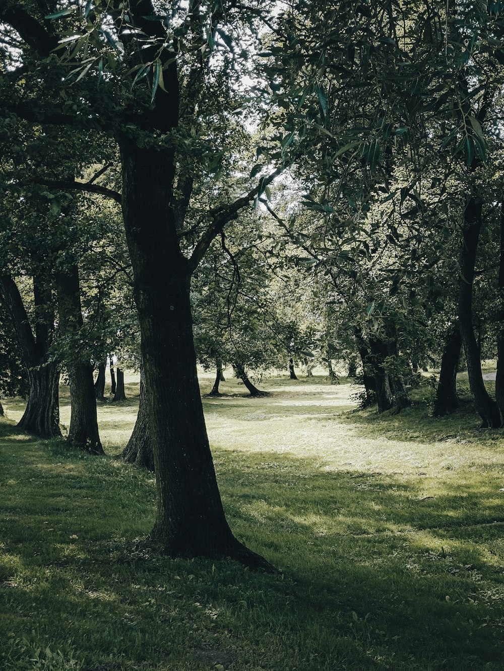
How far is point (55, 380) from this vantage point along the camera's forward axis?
20062mm

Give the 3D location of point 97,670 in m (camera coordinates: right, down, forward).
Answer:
(-1.18, 2.56, 4.04)

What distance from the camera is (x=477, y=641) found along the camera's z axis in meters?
5.55

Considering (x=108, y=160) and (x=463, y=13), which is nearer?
(x=463, y=13)

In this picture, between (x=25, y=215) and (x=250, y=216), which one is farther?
(x=250, y=216)

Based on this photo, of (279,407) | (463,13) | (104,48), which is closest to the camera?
(463,13)

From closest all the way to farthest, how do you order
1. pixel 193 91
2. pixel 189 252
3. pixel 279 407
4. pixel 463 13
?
pixel 463 13, pixel 193 91, pixel 189 252, pixel 279 407

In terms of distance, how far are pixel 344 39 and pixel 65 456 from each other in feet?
49.1

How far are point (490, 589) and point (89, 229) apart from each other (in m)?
9.02

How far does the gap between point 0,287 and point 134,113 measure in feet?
50.0

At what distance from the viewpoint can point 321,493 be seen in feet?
43.3

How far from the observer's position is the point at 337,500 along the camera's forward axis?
40.9ft

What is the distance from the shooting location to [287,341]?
376 inches

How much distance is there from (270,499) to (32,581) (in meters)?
7.57

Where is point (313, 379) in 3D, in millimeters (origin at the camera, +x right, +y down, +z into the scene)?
(8518, 6119, 73188)

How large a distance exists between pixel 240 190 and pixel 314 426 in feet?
54.6

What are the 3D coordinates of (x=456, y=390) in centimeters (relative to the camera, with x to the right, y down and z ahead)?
(994, 267, 2580)

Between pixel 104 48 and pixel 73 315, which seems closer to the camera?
pixel 104 48

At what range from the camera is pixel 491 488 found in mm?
12531

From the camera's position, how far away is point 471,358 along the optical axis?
16906 millimetres

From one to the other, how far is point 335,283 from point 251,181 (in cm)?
507

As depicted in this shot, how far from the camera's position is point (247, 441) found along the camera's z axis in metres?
24.1

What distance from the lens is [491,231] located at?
17172 millimetres
